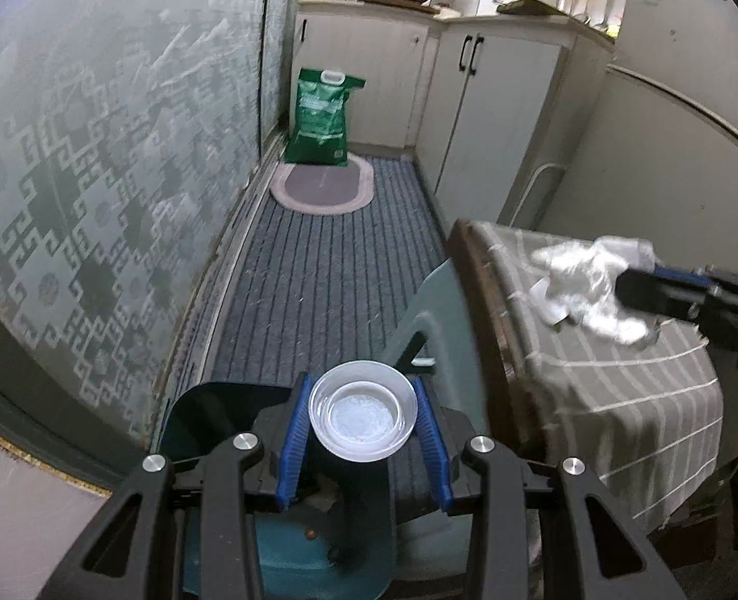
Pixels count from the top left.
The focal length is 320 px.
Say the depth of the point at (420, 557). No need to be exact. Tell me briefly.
About 22 centimeters.
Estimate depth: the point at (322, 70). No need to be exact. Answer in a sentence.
The point at (322, 70) sits about 105 centimeters away.
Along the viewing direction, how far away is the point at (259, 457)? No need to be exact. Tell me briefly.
Approximately 7 centimeters.
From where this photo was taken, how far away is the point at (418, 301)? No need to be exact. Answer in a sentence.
It's roughly 31 centimeters from the lens.
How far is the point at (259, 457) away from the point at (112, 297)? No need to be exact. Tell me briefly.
34 centimeters or so.
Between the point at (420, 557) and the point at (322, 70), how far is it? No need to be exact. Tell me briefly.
Estimated: 147 centimeters.
